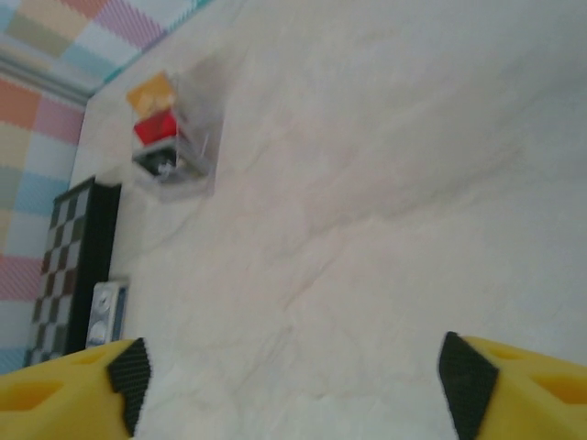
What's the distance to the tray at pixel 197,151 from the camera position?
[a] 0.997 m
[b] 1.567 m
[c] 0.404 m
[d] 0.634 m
[c] 0.404 m
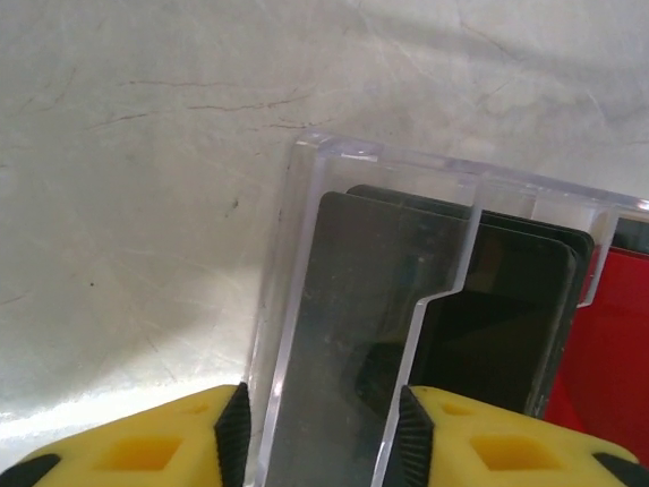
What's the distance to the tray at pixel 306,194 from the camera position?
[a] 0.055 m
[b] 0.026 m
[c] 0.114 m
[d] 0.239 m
[c] 0.114 m
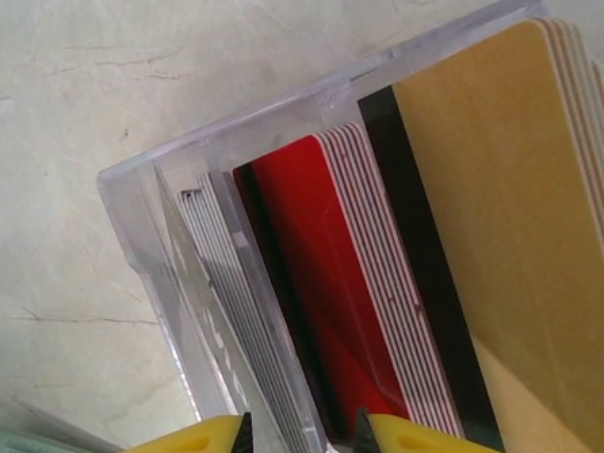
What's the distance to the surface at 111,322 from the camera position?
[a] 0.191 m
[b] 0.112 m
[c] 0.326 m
[a] 0.191 m
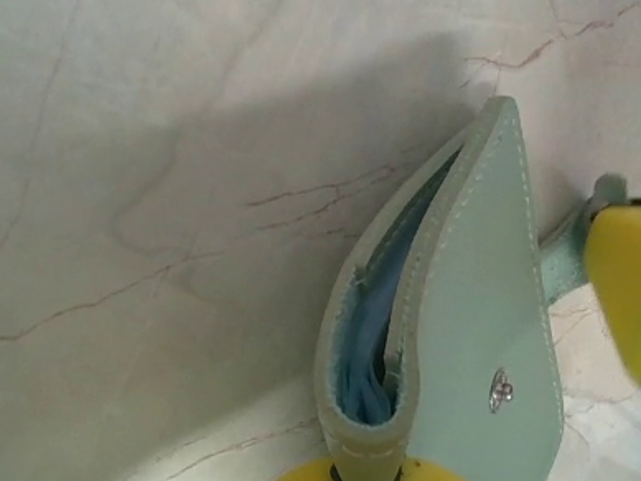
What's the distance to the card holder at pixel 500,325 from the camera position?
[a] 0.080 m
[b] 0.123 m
[b] 0.123 m
